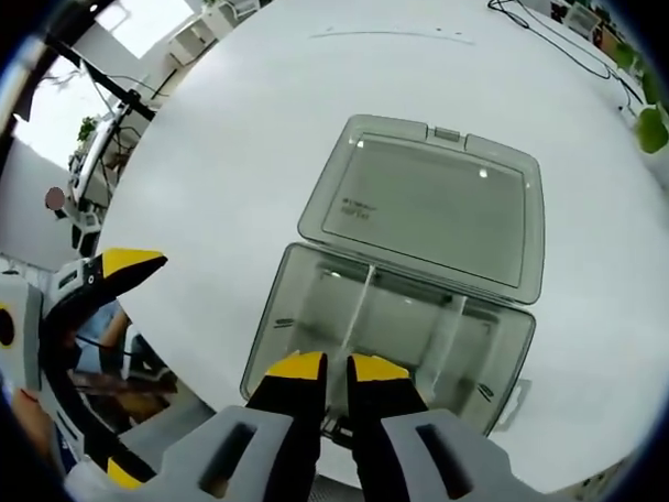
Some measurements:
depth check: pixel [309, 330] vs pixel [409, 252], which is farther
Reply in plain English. Pixel [309, 330] is further.
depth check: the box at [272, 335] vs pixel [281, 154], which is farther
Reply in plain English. Pixel [281, 154] is further.
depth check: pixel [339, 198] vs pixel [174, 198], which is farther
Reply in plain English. Pixel [174, 198] is further.
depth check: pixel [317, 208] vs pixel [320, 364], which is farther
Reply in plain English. Pixel [317, 208] is further.
